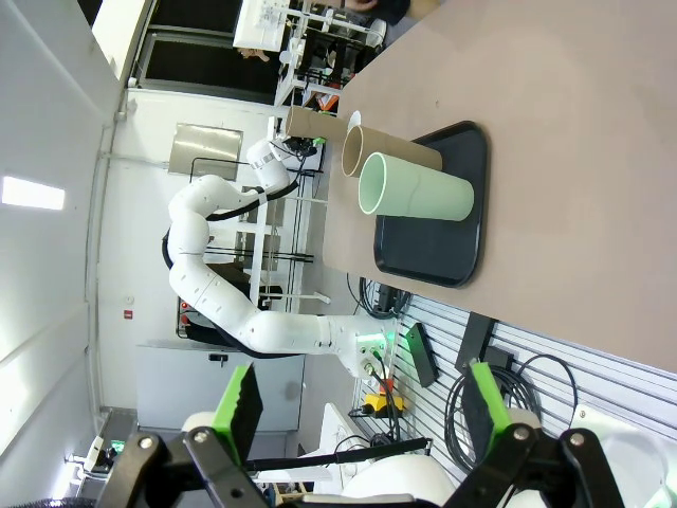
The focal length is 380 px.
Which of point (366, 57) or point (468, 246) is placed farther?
point (366, 57)

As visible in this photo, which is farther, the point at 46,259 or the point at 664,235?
the point at 46,259

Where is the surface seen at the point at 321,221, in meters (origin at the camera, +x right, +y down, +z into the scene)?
(-0.209, -0.499, 4.262)

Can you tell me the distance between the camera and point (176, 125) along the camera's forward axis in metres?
3.995

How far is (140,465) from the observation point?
85 mm

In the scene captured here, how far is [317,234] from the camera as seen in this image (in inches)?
168.61

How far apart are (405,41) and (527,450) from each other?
35.24 inches

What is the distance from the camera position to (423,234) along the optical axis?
669mm

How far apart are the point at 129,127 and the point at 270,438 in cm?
428.6

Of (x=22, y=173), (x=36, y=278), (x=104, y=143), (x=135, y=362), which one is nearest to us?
(x=22, y=173)

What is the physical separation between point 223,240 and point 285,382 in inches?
72.55

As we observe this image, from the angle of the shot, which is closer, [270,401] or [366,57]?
[366,57]

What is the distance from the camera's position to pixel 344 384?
3.257 meters

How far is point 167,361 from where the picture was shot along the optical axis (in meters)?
3.871

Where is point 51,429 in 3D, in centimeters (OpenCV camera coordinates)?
(-263.4, 149.0, 250.4)

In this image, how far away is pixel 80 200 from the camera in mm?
3156

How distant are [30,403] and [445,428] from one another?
9.769ft

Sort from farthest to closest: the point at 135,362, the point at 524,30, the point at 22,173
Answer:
1. the point at 135,362
2. the point at 22,173
3. the point at 524,30

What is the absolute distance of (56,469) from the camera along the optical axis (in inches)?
97.07

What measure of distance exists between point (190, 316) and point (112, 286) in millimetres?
1061

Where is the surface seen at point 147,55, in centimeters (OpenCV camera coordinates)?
(-245.7, -269.1, 388.5)

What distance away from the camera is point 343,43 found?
291.0 cm

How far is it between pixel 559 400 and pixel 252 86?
4.822m
